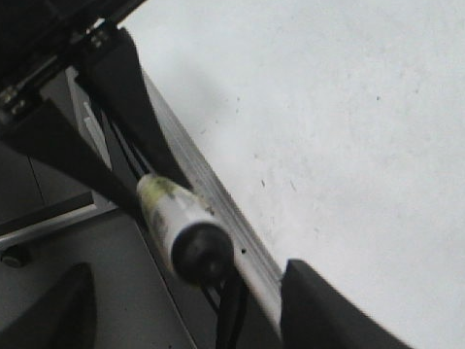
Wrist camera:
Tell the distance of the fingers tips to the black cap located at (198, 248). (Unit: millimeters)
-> 12 mm
